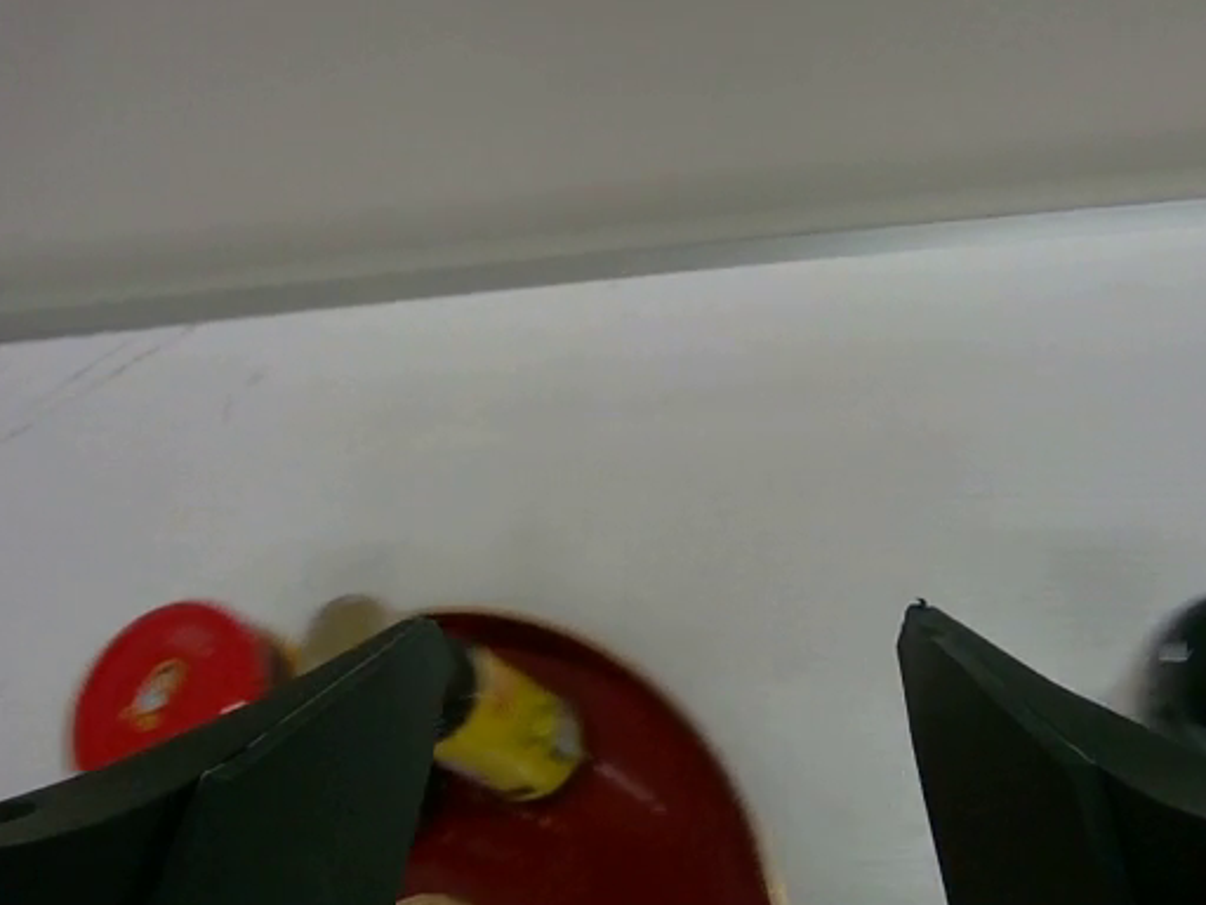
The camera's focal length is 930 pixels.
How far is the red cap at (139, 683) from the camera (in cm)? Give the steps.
Actual size: about 6.2 cm
Endpoints: (76, 712), (257, 632)
Size in the image = sqrt((257 - 76)^2 + (712 - 632)^2) = 198 px
Depth = focal length * actual size / size in the image = 930 * 6.2 / 198 = 29.1 cm
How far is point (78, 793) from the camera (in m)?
0.081
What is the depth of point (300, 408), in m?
0.504
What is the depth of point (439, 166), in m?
0.471
